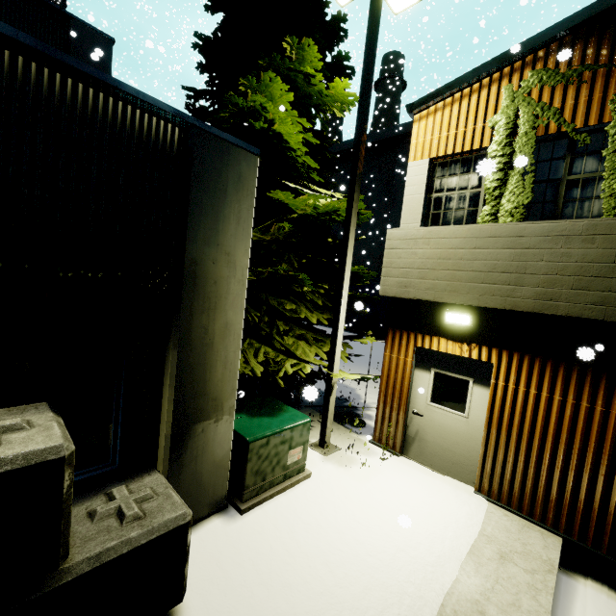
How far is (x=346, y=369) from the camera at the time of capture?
529 inches

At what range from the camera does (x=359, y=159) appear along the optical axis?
6.09 metres

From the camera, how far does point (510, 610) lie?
3633 millimetres

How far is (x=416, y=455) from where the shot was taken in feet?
22.0

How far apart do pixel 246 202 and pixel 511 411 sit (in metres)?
5.63

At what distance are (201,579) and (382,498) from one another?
3.02 meters

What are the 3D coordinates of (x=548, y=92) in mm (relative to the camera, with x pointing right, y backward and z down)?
(4045, -5188, -3623)

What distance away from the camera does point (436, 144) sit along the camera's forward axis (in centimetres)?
645

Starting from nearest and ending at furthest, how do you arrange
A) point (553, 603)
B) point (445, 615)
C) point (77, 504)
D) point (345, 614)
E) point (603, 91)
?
1. point (77, 504)
2. point (345, 614)
3. point (445, 615)
4. point (553, 603)
5. point (603, 91)

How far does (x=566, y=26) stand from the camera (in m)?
4.94

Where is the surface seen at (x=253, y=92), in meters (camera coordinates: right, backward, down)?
(-1.12, -6.35, -4.44)

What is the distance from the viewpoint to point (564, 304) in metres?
4.83

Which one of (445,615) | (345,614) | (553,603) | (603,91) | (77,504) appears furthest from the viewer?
(603,91)

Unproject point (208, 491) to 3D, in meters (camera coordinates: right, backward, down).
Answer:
(-1.39, -4.30, 2.56)

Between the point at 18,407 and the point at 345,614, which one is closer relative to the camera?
the point at 18,407

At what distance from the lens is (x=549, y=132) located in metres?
5.17

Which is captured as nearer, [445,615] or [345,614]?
[345,614]

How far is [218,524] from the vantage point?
426 centimetres

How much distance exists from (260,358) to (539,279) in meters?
5.13

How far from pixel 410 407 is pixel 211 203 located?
5790mm

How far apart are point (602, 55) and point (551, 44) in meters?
0.82

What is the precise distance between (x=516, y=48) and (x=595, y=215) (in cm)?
318
